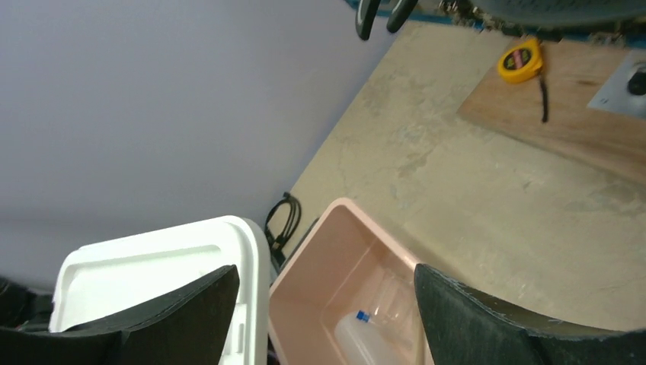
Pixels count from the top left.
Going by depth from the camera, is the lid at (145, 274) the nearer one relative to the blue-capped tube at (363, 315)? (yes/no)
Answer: yes
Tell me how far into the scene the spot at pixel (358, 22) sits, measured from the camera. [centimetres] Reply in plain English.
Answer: In camera coordinates, the spot at pixel (358, 22) has a depth of 25.4 cm.
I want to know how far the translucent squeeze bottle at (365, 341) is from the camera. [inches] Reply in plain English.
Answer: The z-distance from the camera to the translucent squeeze bottle at (365, 341) is 18.0 in.
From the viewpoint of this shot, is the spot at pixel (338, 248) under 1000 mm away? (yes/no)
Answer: yes
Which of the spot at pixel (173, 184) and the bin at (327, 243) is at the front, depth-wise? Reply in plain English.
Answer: When the spot at pixel (173, 184) and the bin at (327, 243) are compared by distance to the camera, the closer is the bin at (327, 243).
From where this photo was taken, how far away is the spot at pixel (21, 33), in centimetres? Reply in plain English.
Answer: The spot at pixel (21, 33) lies at roughly 50.8 cm from the camera.
